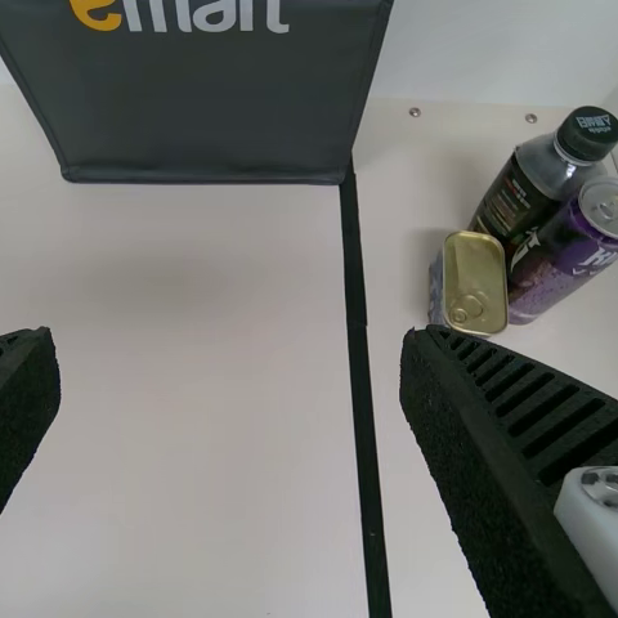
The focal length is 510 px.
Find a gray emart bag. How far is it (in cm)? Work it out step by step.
Position in the image: (209, 110)
Endpoints: (22, 92), (367, 92)
Apparent size = 367 − 22 = 345 px
Actual size ≈ 29.1 cm
Distance from the camera = focal length × actual size ÷ apparent size = 510 × 29.1 ÷ 345 = 43.0 cm
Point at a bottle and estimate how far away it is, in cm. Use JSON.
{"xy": [525, 193], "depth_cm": 41.3}
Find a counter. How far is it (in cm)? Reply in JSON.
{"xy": [201, 385], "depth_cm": 44.2}
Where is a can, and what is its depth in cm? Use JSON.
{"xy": [568, 256], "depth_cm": 37.7}
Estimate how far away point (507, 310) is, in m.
0.434
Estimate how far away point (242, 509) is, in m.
0.401
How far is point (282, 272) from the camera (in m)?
0.492
